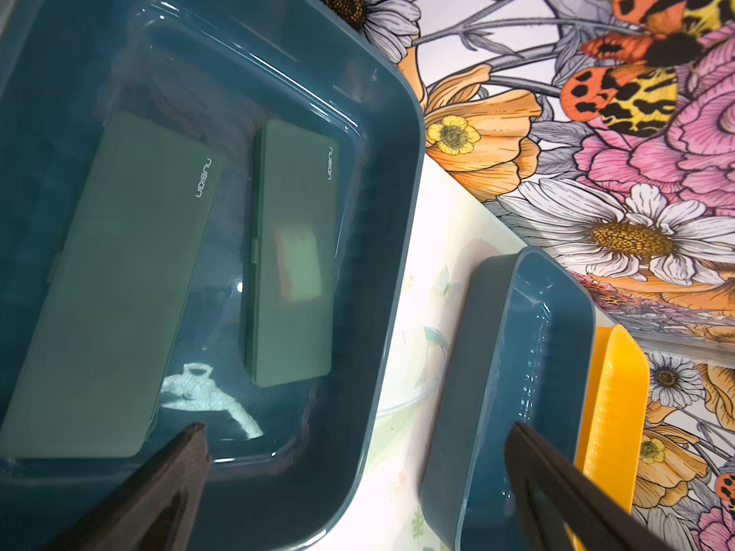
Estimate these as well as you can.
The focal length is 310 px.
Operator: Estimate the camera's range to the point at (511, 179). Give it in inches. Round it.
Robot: The depth is 15 in.
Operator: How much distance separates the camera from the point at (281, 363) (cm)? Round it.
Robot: I'd estimate 25 cm.
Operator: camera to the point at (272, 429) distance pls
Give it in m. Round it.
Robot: Around 0.27 m.
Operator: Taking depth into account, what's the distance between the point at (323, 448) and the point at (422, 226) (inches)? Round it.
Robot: Estimated: 10 in.
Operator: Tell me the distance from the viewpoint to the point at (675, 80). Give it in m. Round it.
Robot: Looks like 0.22 m.
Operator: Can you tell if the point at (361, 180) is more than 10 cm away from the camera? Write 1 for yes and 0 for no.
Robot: 1
